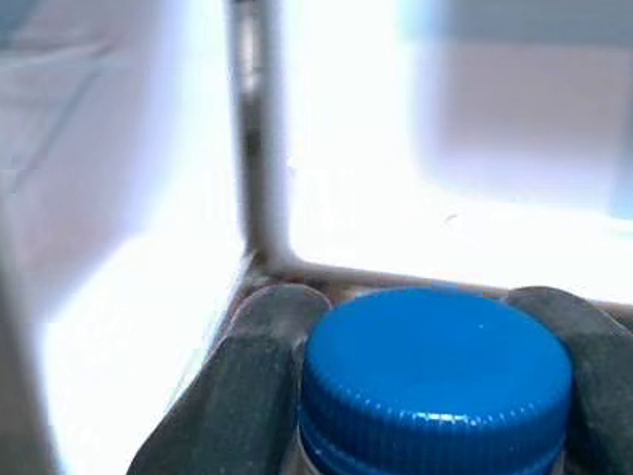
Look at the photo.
Tell me: the blue cap @ x=433, y=399 or the surface at x=218, y=19, which is nearer the camera?

the blue cap @ x=433, y=399

Judge whether the surface at x=230, y=242 lies more than 1000 mm away from the camera.

no

Is the surface at x=601, y=287 further back in the scene than the surface at x=505, y=405?

yes

What's the depth to the surface at x=501, y=187?

roughly 513 mm

